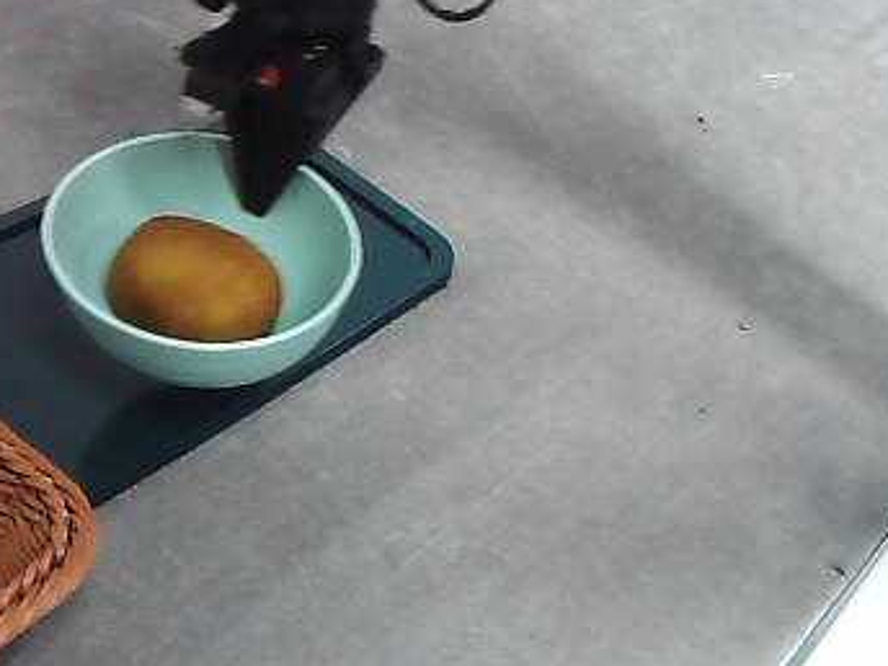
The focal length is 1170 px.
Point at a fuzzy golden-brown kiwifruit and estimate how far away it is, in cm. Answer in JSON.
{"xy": [194, 280], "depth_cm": 50.9}
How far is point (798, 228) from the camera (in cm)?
72.5
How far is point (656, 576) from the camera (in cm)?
52.2
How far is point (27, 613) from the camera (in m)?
0.37
